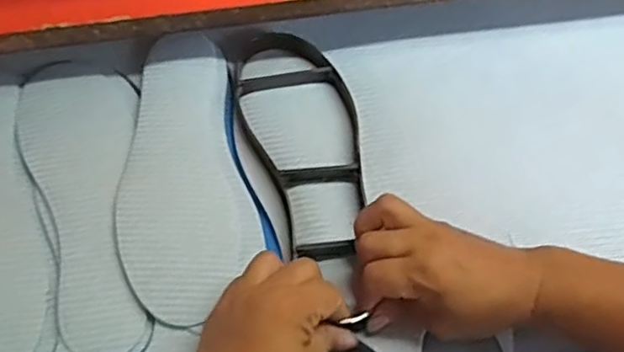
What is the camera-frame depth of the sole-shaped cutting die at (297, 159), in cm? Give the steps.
Opposite edges: (270, 31), (345, 257)
Real size across the line of sight: about 19.1 cm
Size in pixels = sqrt((345 - 270)^2 + (257 - 31)^2) = 238 px
Focal length: about 640 px
Distance = focal length * real size / size in pixels = 640 * 19.1 / 238 = 51.4 cm
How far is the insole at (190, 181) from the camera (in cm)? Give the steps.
Opposite edges: (152, 47), (210, 311)
Real size across the line of sight: about 21.9 cm
Size in pixels = sqrt((210 - 152)^2 + (311 - 47)^2) = 270 px
Distance = focal length * real size / size in pixels = 640 * 21.9 / 270 = 51.9 cm
